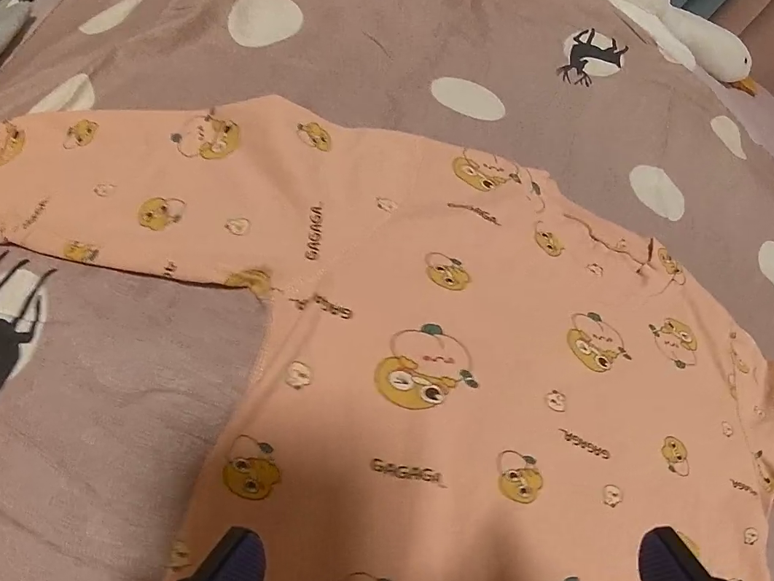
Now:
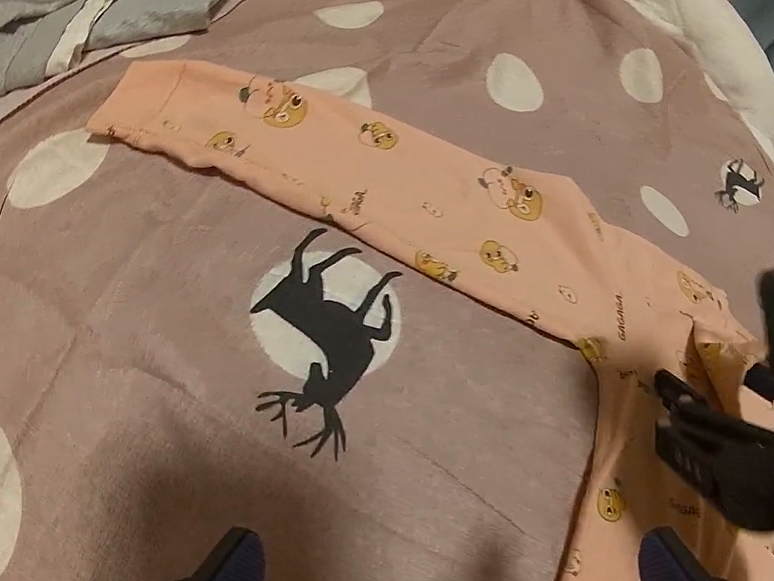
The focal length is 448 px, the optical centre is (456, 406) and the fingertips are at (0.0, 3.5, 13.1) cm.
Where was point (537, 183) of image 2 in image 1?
[236, 114]
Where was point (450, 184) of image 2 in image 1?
[136, 153]
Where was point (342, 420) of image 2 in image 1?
out of view
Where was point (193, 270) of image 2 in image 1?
out of view
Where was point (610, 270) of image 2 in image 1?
[316, 181]
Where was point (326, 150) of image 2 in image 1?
[32, 170]
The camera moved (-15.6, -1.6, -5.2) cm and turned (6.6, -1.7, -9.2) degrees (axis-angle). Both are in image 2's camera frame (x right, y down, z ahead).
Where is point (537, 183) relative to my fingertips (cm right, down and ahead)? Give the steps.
In image 1: (236, 114)
Lens distortion: too large to triangulate
Estimated depth ≈ 28.5 cm
Right of the camera ≈ 5.7 cm
Down from the camera ≈ -15.7 cm
From the fingertips = (right, down, depth) - fingertips = (5.7, -15.7, 28.5) - (0.0, 3.5, 13.1) = (5.7, -19.2, 15.4) cm
If I closed now, would that point be between the fingertips? no
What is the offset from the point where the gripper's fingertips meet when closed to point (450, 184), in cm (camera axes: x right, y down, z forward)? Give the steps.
In image 1: (136, 153)
Lens distortion: too large to triangulate
Estimated depth ≈ 25.8 cm
Right of the camera ≈ -0.3 cm
Down from the camera ≈ -14.0 cm
From the fingertips = (right, down, depth) - fingertips = (-0.3, -14.0, 25.8) - (0.0, 3.5, 13.1) = (-0.3, -17.5, 12.7) cm
If I closed now, would that point be between the fingertips? no
